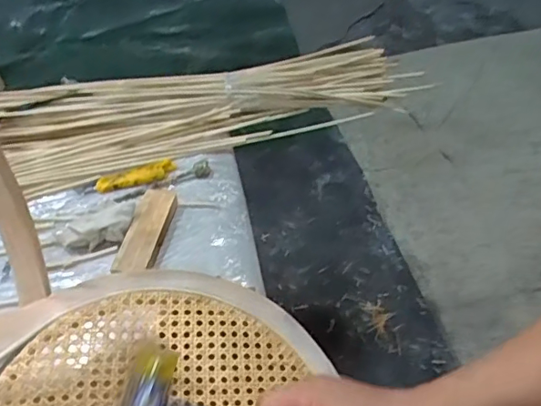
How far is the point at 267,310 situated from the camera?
0.681 m

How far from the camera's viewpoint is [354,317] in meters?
1.613

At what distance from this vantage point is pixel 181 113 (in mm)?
1038

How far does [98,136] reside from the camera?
1.011 meters

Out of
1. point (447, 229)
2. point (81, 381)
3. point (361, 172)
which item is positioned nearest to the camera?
point (81, 381)

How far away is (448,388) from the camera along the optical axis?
0.443m

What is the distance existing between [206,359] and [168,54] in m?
2.453

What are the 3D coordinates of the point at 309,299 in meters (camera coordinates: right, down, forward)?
(0.121, 0.304, 1.723)

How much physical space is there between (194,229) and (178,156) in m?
0.181

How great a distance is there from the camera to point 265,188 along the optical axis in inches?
78.73

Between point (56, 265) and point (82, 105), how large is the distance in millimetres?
324

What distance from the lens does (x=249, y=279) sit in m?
0.807

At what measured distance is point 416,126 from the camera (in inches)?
81.66

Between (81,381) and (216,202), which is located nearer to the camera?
(81,381)

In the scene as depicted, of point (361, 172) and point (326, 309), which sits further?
point (361, 172)

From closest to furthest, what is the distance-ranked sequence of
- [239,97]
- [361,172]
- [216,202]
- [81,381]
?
1. [81,381]
2. [216,202]
3. [239,97]
4. [361,172]

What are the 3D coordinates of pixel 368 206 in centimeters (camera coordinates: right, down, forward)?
(34.8, 1.1, 195.6)

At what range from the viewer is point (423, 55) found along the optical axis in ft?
8.476

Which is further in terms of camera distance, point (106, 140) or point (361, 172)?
point (361, 172)

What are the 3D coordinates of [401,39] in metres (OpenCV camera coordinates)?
(0.629, -0.787, 2.648)

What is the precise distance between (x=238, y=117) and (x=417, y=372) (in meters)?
0.925

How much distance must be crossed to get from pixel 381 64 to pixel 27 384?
83.9cm

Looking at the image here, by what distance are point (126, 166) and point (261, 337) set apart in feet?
1.559
